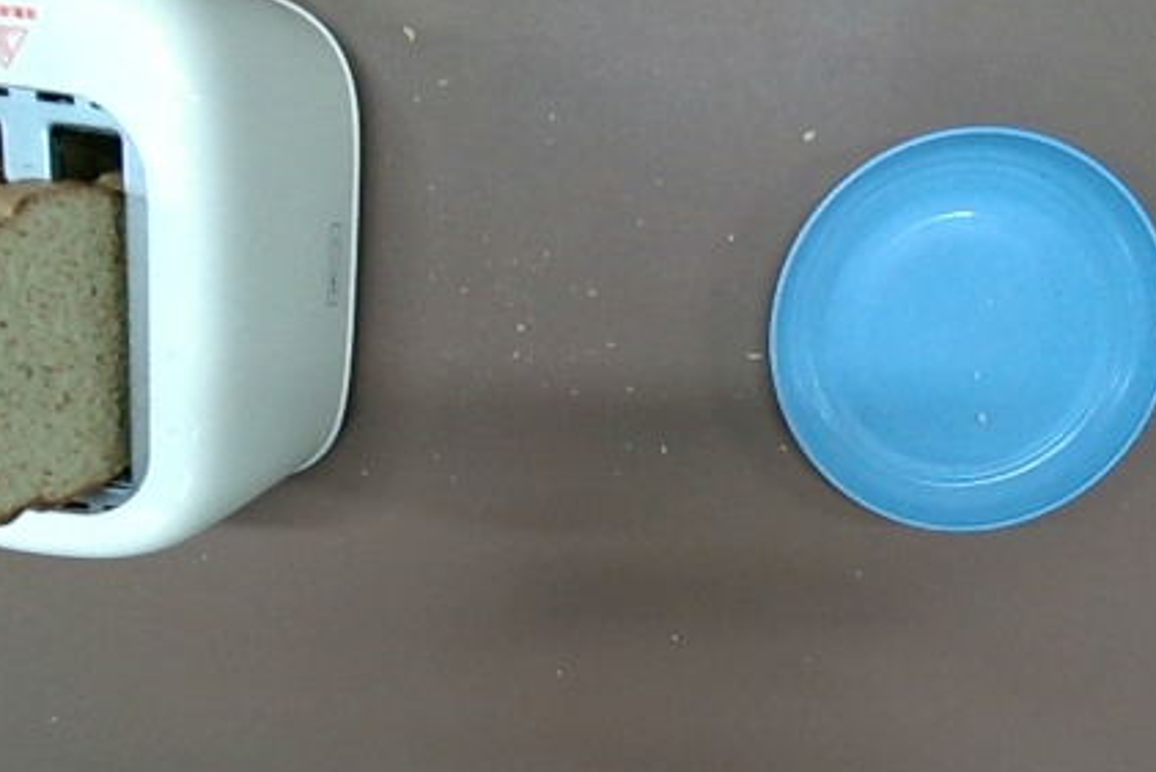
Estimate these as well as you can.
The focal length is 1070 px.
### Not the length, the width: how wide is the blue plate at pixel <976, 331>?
19.9 cm.

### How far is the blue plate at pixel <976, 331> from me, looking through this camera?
53.8 cm.

